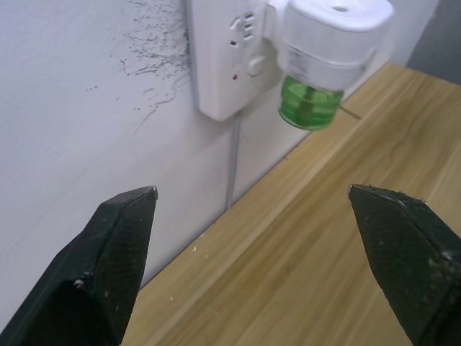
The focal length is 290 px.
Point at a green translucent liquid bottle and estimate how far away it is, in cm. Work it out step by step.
Pixel: (307, 107)
Edges: (282, 98), (334, 113)
Size in the image = √((334 − 282)² + (113 − 98)²) = 54 px
Physical size ≈ 3.8 cm
Depth = focal length × physical size / size in the image = 290 × 3.8 / 54 = 20.4 cm
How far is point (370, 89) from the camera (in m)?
0.55
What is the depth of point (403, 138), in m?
0.46
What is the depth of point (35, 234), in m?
0.18
